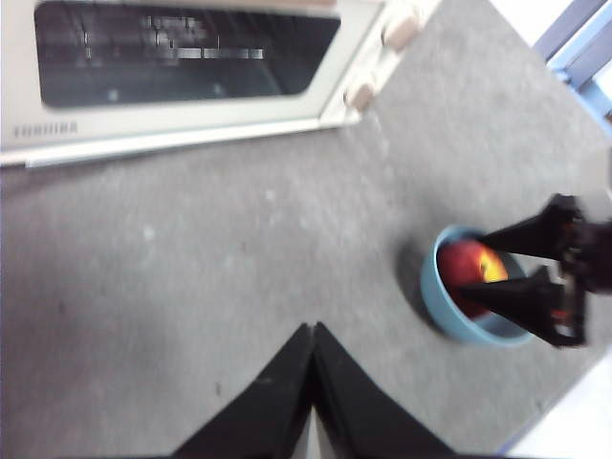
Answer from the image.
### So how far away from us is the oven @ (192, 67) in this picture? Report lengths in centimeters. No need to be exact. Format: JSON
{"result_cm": 33}

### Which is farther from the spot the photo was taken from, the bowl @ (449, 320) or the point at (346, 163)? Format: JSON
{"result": "point at (346, 163)"}

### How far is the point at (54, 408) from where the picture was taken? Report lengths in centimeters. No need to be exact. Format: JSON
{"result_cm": 28}

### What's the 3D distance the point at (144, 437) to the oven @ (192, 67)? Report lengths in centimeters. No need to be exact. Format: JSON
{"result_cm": 27}

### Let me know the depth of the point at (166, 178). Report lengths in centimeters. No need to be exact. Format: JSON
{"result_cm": 40}

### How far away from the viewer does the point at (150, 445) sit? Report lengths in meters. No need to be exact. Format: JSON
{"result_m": 0.29}

